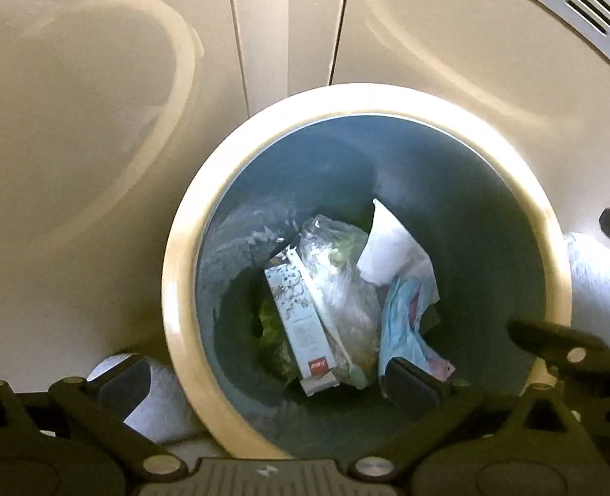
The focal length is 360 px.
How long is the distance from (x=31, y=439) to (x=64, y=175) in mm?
124

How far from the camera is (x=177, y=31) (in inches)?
6.28

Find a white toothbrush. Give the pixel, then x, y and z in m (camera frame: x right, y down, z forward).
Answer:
(320, 302), at (0.015, 0.052, 0.339)

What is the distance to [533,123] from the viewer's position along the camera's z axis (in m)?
0.244

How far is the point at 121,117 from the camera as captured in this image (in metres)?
0.157

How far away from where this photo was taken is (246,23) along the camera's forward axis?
0.222 m

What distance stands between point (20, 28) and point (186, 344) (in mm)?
153

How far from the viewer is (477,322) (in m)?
0.293

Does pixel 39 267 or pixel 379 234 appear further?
pixel 379 234

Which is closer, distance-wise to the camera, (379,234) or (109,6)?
(109,6)

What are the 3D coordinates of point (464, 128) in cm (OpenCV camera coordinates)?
(10.6, -8.0, 21.5)

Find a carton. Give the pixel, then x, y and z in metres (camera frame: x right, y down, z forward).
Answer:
[300,327], at (-0.003, 0.073, 0.331)

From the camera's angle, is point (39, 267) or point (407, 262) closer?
point (39, 267)

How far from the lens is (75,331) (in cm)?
19.7

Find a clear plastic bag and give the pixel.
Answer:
[344, 288]

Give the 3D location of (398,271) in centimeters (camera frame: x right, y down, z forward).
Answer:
(8.8, 2.1, 33.2)

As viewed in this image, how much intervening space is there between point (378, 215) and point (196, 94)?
0.614 ft

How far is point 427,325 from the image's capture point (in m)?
0.349

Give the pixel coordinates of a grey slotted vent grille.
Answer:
[597,11]

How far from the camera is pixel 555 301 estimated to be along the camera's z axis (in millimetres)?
198

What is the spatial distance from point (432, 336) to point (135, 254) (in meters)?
0.292
